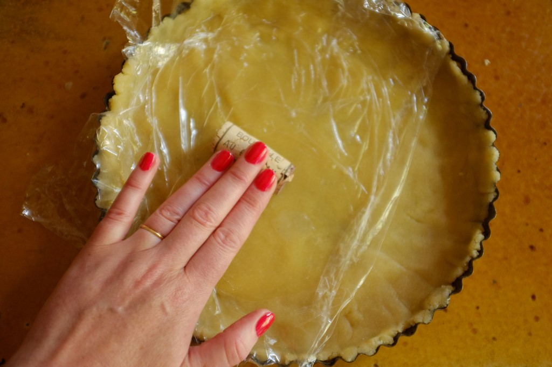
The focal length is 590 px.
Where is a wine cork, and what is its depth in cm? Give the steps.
Pixel: (242, 143)
Edges: (219, 131), (292, 177)
Apparent size = √((292 − 219)² + (177 − 131)²) = 86 px
Physical size ≈ 4.5 cm
Distance = focal length × physical size ÷ apparent size = 590 × 4.5 ÷ 86 = 30.9 cm
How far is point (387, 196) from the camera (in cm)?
31.9
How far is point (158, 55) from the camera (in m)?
0.324
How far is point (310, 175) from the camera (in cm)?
32.1
